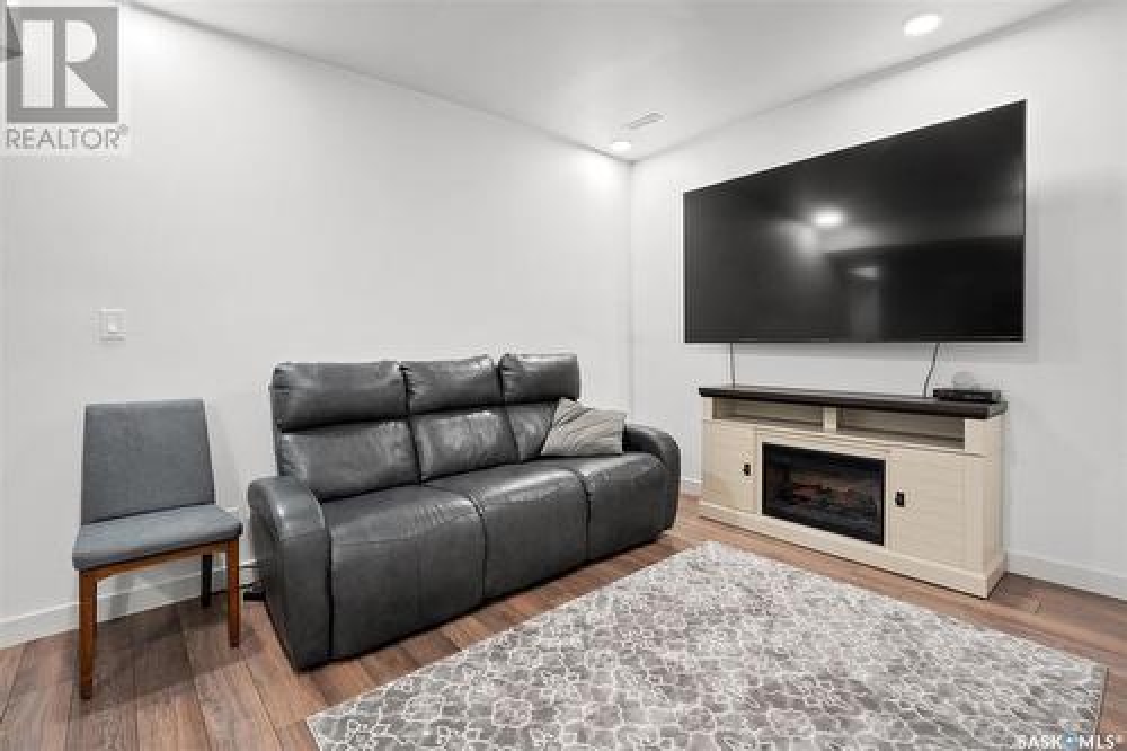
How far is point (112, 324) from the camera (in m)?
2.197
